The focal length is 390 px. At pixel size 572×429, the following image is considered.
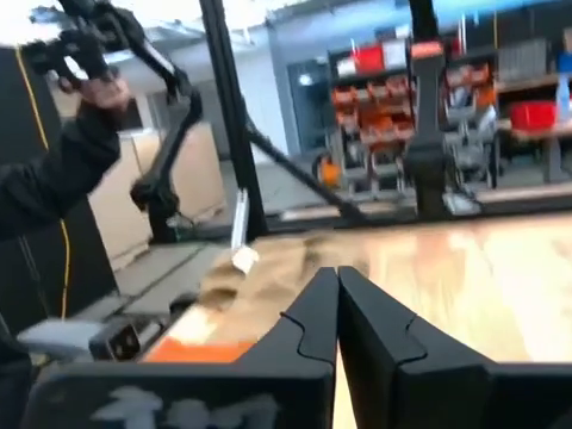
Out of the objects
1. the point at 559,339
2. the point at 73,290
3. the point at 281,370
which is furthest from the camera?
the point at 73,290

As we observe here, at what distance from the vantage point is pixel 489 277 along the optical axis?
498 mm

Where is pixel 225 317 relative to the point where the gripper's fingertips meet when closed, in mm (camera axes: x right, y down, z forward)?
(-95, 120, 411)

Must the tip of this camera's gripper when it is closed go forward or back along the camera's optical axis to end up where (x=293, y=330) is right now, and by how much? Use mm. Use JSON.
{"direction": "back", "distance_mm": 41}

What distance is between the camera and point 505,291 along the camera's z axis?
45.6cm

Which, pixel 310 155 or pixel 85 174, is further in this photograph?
pixel 310 155

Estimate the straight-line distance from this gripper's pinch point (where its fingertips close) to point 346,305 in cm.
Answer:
2.4

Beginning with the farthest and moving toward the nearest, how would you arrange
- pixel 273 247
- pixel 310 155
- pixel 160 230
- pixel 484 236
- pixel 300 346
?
pixel 310 155 → pixel 160 230 → pixel 273 247 → pixel 484 236 → pixel 300 346

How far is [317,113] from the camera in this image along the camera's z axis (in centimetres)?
532.1

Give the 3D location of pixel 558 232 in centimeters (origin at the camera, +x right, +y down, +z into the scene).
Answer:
(42.6, 2.9, 58.4)

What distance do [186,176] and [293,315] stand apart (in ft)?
14.176

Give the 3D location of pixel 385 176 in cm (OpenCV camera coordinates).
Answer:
(59.0, -22.3, 226.5)

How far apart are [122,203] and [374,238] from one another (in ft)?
10.005

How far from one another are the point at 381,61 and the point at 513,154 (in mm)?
1691

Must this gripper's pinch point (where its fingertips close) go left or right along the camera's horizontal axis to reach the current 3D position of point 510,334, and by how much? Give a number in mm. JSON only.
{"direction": "right", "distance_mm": 213}

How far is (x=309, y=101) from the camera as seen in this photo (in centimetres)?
531.2

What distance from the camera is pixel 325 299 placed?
81 mm

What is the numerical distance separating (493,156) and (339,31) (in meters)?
3.547

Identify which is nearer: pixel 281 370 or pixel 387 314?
pixel 281 370

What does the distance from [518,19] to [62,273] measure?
472.3cm

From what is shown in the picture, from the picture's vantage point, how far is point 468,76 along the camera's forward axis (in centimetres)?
204.5

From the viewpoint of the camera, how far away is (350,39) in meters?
4.969

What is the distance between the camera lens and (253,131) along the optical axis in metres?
0.764

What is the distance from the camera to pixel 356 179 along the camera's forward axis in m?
2.344

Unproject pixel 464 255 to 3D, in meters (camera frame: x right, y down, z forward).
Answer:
(0.269, 0.062, 0.571)

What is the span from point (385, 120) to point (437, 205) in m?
1.700
